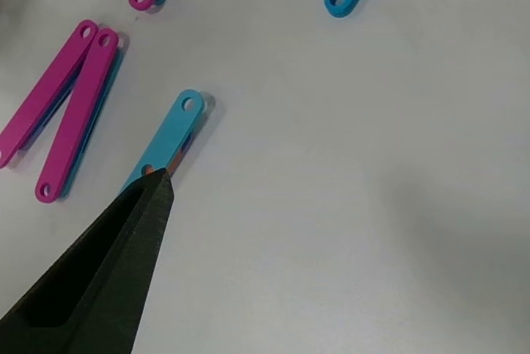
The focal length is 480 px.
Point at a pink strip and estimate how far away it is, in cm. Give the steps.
Pixel: (95, 70)
Opposite edges: (45, 202), (110, 29)
Apparent size = sqrt((110 - 45)^2 + (202 - 29)^2) = 185 px
Actual size ≈ 12.8 cm
Depth = focal length * actual size / apparent size = 480 * 12.8 / 185 = 33.2 cm
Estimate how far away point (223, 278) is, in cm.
28.6
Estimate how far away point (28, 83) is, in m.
0.366
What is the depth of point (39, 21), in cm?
37.4
